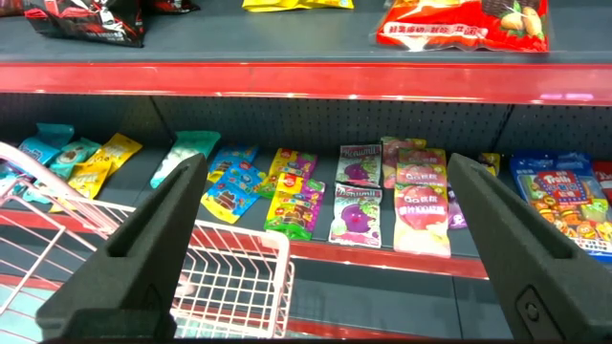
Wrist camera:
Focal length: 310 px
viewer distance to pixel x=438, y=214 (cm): 67
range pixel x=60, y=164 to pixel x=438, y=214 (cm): 104
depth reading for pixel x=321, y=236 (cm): 67
